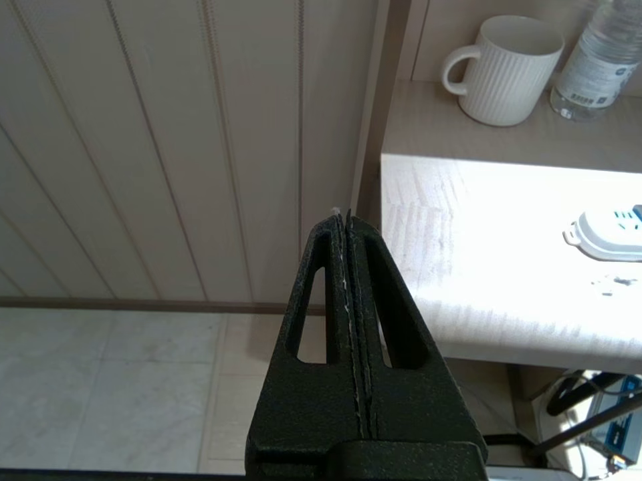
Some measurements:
direct distance pixel (x=424, y=169)–the strip at (x=618, y=236) ... 0.204 m
deeper object, pixel (x=424, y=169) vs pixel (x=13, y=33) ... Pixel (x=13, y=33)
viewer distance to the strip at (x=618, y=236) ... 0.444 m
pixel (x=549, y=417) → pixel (x=13, y=33) length ... 1.345 m
front-most of pixel (x=196, y=195), pixel (x=402, y=161) ... Pixel (x=402, y=161)
pixel (x=549, y=417) behind pixel (x=540, y=168) (depth) ... 0.585 m
distance camera to pixel (x=43, y=93) ... 0.686 m
